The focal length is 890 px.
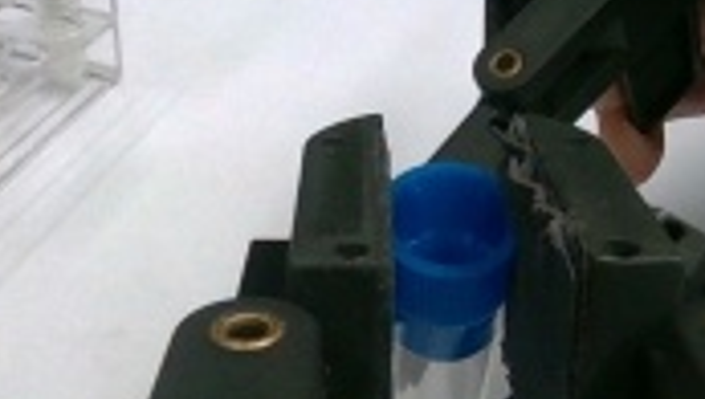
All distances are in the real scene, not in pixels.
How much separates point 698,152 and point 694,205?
0.037 meters

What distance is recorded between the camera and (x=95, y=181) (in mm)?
329

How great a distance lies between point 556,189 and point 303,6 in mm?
376

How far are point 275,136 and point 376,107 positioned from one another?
1.90 inches

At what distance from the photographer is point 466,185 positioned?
3.81 inches

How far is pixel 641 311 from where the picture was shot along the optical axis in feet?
0.243

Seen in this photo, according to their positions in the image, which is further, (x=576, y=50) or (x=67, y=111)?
(x=67, y=111)

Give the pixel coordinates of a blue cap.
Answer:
(446, 258)

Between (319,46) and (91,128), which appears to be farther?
(319,46)

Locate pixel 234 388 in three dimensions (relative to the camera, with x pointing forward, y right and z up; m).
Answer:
(0.064, -0.008, -0.013)

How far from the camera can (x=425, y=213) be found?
0.313 ft

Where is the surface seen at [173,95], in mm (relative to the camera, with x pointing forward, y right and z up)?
(376, -76, 44)

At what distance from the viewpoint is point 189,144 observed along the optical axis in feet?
1.148

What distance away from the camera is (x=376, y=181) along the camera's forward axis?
0.283ft

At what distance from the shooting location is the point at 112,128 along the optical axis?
354 mm

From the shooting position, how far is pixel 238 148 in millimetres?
350

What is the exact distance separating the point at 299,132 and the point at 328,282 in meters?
0.288

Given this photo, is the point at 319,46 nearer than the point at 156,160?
No
